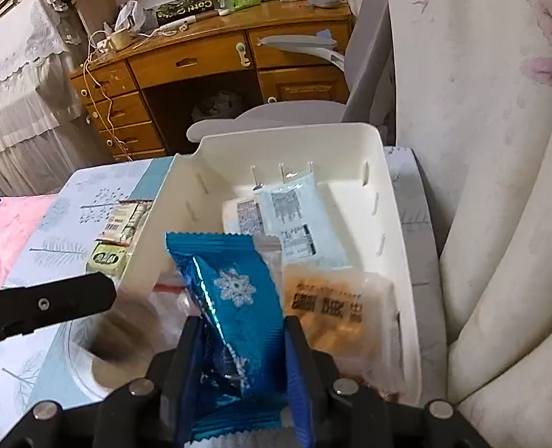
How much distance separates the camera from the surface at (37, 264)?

Depth: 42.2 cm.

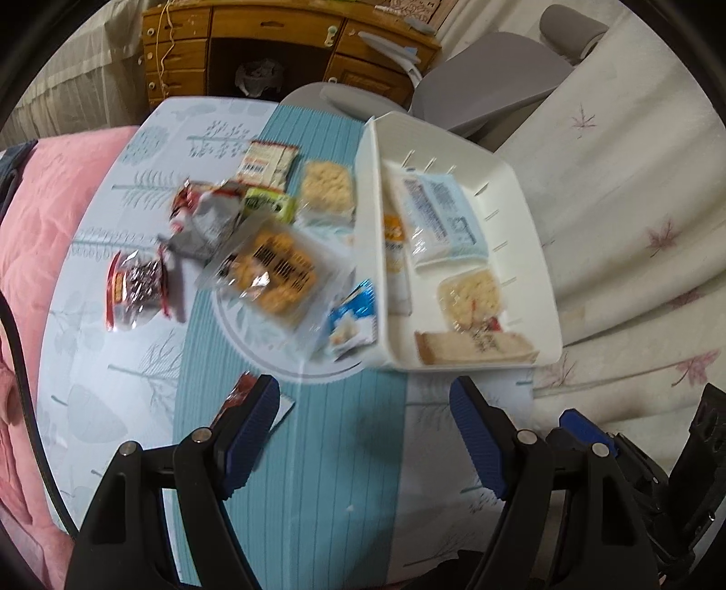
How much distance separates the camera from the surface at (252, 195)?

Depth: 27.0 cm.

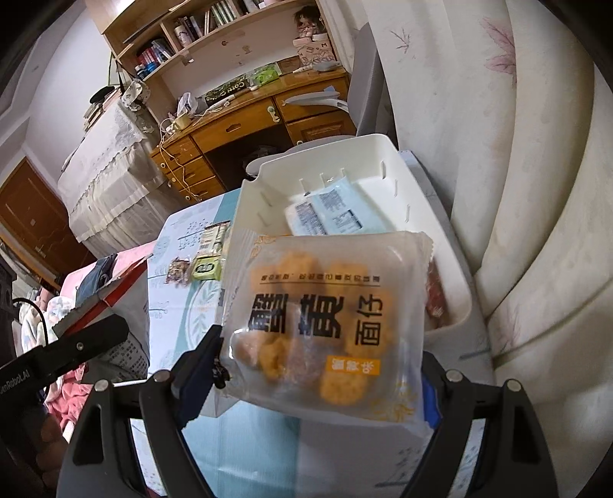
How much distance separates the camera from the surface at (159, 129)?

Depth: 110.0 cm.

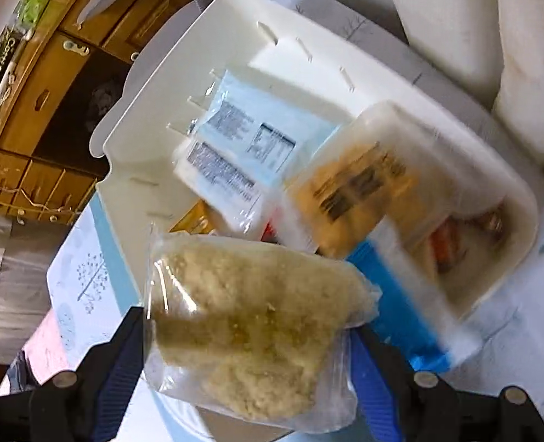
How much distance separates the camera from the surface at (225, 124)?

Depth: 30.6 cm.

